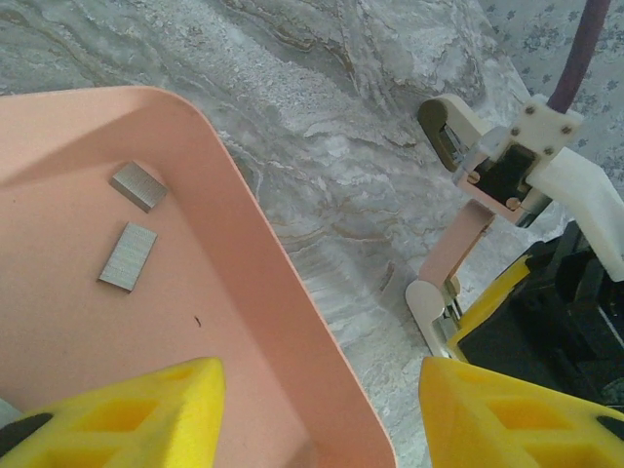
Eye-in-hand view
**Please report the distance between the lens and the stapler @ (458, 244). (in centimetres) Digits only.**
21.4

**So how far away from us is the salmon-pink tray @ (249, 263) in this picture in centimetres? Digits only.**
15.9

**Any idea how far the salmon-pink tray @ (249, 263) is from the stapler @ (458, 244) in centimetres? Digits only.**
12.1

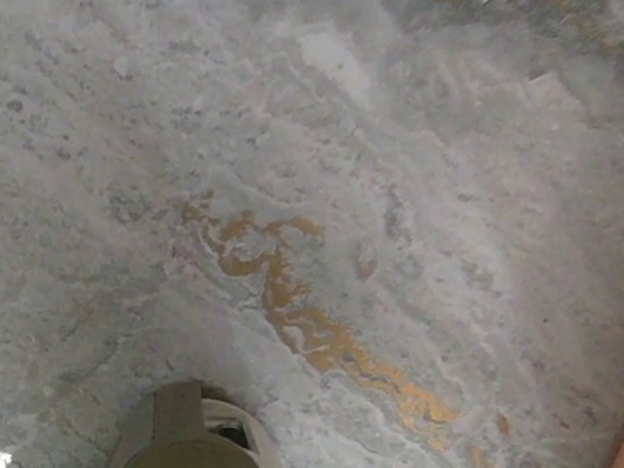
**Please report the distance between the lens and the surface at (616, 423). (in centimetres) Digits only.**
14.6

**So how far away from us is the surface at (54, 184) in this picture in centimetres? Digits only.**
12.0

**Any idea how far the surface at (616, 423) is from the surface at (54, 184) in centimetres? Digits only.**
12.8

